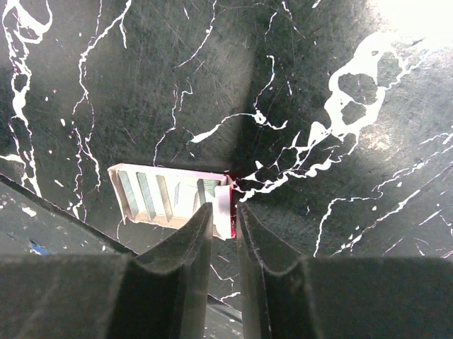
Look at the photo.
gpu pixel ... not visible
